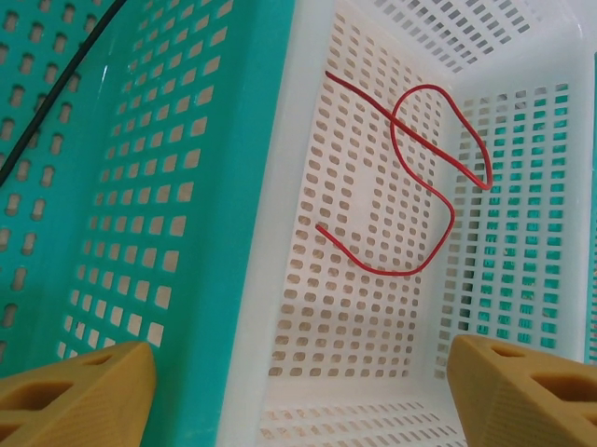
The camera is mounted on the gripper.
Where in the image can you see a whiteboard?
No whiteboard in this image.
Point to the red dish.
Not in frame.
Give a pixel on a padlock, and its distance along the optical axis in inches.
No padlock in view.
